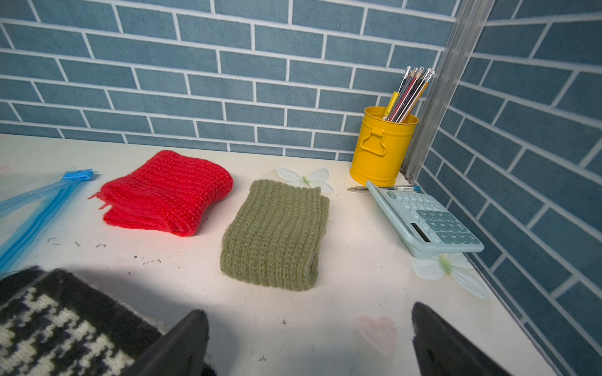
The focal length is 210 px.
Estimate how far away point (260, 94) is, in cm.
42.3
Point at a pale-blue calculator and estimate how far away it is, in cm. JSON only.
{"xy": [431, 231], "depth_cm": 29.1}
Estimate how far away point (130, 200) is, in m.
0.242
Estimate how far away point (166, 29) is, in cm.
36.4
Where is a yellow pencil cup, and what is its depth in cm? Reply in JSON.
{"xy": [383, 140], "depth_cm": 35.6}
